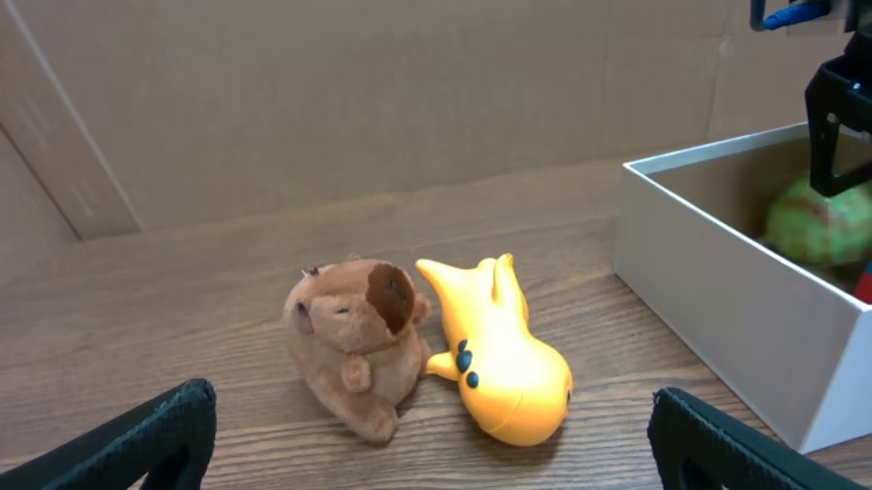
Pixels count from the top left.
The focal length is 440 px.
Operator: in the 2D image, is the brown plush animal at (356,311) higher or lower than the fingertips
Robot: Higher.
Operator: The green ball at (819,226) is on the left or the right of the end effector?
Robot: Right.
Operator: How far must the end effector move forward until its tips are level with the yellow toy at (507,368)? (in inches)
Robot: Approx. 4.5 inches.
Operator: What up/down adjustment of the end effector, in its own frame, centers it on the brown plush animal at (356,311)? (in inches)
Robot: 2.7 inches down.
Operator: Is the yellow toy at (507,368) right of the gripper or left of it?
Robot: Right.
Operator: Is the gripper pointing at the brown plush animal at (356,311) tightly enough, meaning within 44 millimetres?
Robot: Nope.
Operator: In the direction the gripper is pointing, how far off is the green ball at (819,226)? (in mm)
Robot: Approx. 215 millimetres.
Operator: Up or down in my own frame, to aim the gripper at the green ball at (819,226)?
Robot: Down.
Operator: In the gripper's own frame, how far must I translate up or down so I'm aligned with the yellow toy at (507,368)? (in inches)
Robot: 3.6 inches down.
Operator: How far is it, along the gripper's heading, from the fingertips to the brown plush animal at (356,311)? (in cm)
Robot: Approx. 13.4 centimetres.
